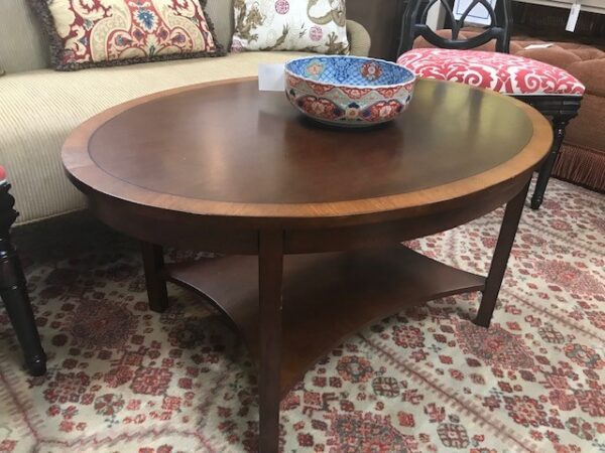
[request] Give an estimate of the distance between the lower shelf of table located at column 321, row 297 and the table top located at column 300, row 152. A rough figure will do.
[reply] In the real scene, the lower shelf of table located at column 321, row 297 and the table top located at column 300, row 152 are separated by 0.4 meters, point to point.
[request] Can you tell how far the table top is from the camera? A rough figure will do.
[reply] The table top sits 1.5 meters from the camera.
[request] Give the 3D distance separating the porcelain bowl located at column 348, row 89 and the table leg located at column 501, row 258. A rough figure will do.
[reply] In the real scene, the porcelain bowl located at column 348, row 89 and the table leg located at column 501, row 258 are separated by 0.6 meters, point to point.
